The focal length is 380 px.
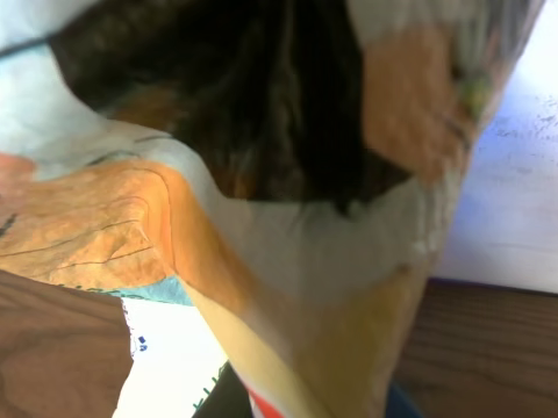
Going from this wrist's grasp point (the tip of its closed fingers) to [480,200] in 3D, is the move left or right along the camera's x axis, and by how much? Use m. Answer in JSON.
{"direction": "right", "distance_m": 0.098}

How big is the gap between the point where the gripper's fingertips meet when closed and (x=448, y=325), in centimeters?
18.3

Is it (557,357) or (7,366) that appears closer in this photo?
(557,357)

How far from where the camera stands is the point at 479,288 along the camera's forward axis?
0.249 meters

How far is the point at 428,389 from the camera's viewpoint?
0.723ft

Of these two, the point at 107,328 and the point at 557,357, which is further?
the point at 107,328

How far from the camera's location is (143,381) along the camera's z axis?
0.801ft

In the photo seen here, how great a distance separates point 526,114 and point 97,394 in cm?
28.2

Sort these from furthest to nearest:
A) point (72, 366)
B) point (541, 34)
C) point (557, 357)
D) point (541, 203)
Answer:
point (72, 366)
point (557, 357)
point (541, 203)
point (541, 34)

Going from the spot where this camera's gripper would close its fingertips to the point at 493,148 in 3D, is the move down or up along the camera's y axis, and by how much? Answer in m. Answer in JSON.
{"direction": "up", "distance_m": 0.060}

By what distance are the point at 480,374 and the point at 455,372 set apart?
1.5 centimetres

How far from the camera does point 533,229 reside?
0.194 m

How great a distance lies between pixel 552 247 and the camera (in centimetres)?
20.3

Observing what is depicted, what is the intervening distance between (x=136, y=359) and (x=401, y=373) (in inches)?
6.74

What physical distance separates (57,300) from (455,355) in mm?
281

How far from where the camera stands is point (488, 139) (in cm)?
15.3

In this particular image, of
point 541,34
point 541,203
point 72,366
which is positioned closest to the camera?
point 541,34

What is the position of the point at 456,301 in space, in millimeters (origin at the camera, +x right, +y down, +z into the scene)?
(118, 61, 246)

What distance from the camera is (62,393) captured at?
24.7cm

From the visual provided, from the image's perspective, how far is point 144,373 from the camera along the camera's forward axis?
0.810ft

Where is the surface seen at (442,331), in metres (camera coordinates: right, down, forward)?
(0.104, 0.078, 0.237)

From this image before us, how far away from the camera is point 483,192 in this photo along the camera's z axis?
179mm

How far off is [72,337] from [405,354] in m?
0.226

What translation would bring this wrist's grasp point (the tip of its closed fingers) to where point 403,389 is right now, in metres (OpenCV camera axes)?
(0.072, 0.074, 0.128)

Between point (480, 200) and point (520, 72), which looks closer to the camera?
point (520, 72)

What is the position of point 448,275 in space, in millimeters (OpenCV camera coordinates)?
(115, 45, 251)

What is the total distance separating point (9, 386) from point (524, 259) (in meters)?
0.338
